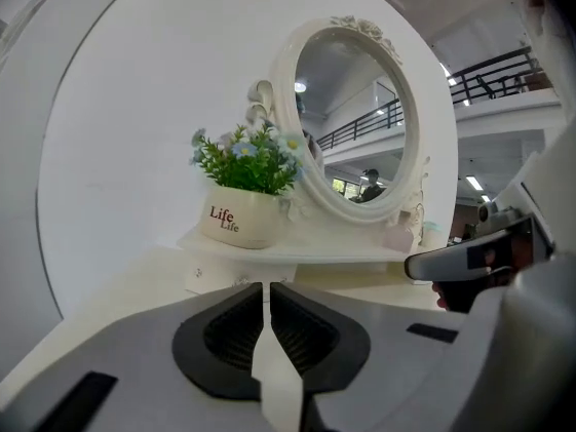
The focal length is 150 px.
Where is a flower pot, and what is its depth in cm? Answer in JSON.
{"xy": [241, 219], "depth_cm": 19.5}
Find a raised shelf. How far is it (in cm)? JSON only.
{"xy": [304, 250], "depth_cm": 23.8}
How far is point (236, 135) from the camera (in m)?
0.192
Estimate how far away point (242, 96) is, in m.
0.300
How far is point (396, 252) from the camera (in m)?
0.311
